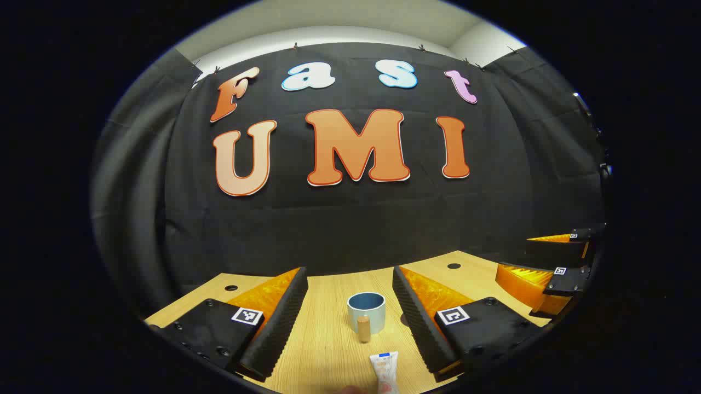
[INFO] the point at 240,106 camera range: 65.4 centimeters
[INFO] depth of the point at 311,201: 66.7 centimeters
[INFO] line length the point at 298,263 to the point at 240,106: 91.9 centimeters
[INFO] depth of the point at 404,102: 70.4 centimeters
[INFO] camera-to-point at 298,263 distance: 66.2 centimeters
[INFO] the point at 384,72 camera depth: 69.7 centimeters
[INFO] the point at 294,108 camera distance: 66.9 centimeters
